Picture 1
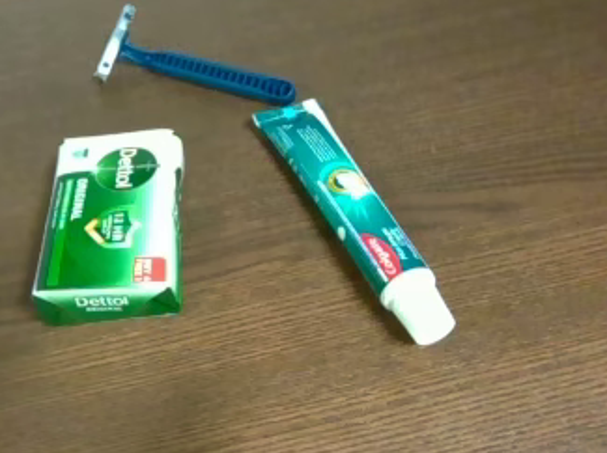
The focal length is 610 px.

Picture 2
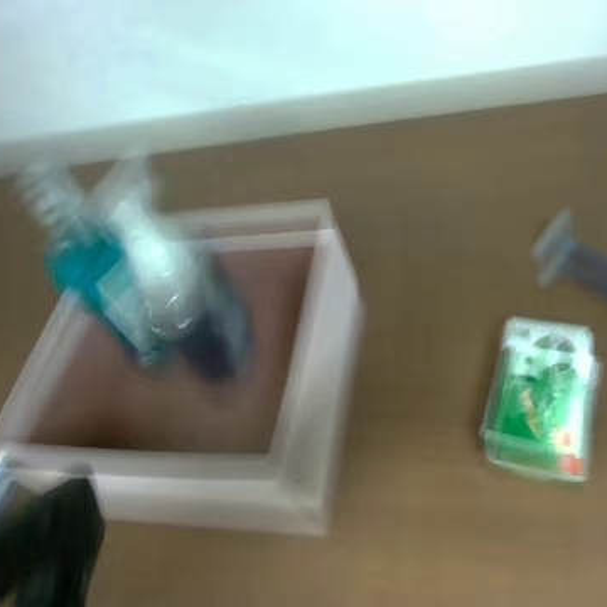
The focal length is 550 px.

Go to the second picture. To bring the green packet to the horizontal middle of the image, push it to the left.
